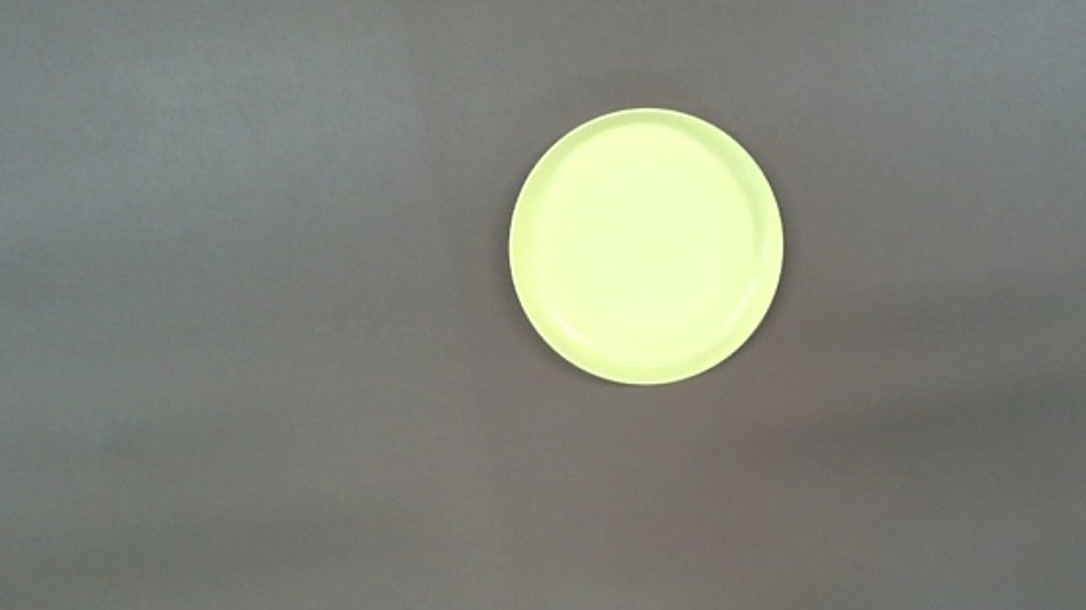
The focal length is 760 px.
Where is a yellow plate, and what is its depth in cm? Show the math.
Position in the image: (646, 246)
Endpoints: (508, 246), (784, 246)
Apparent size = 784 - 508 = 276 px
Real size ≈ 18.6 cm
Depth = focal length · real size / apparent size = 760 · 18.6 / 276 = 51.2 cm
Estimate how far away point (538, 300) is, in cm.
52.7
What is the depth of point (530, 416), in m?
0.556
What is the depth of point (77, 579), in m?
0.579
